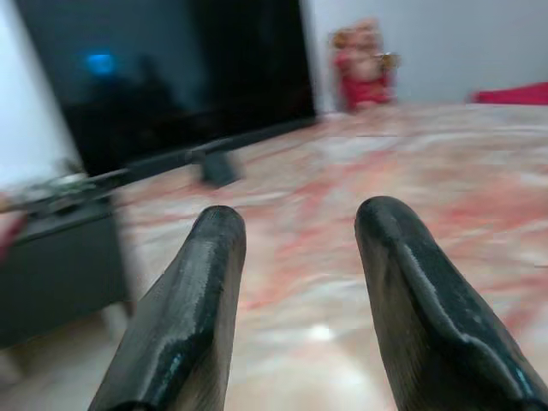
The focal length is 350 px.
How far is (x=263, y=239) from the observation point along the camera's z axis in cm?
43.1

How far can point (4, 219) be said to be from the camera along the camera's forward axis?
768 mm

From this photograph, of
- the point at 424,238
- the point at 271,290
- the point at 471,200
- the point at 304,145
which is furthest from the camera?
the point at 304,145

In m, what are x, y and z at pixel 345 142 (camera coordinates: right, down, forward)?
(0.156, -0.140, 0.784)

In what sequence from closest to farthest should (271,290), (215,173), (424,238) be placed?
1. (424,238)
2. (271,290)
3. (215,173)

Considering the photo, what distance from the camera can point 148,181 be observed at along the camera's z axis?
800 millimetres

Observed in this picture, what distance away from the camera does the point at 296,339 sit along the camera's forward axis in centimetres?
27.5

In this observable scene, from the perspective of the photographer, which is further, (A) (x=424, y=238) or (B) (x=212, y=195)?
(B) (x=212, y=195)

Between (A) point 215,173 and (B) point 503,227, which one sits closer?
(B) point 503,227

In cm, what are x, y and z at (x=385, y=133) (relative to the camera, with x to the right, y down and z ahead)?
(25.3, -16.5, 80.1)

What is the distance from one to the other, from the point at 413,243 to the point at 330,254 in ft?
0.991

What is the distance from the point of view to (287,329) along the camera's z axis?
0.942 feet

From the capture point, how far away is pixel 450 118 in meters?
0.828

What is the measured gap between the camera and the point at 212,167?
0.644m

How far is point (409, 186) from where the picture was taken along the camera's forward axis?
48.9cm

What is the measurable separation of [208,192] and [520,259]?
1.582ft

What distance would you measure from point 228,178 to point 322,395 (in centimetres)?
48.0

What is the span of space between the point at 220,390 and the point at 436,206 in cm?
41.0

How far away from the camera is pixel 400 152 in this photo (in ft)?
2.090

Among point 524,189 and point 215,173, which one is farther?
point 215,173

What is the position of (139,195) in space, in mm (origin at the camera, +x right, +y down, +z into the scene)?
(-281, -18, 715)

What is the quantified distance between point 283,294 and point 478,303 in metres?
0.277

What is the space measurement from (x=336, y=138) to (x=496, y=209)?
489 mm
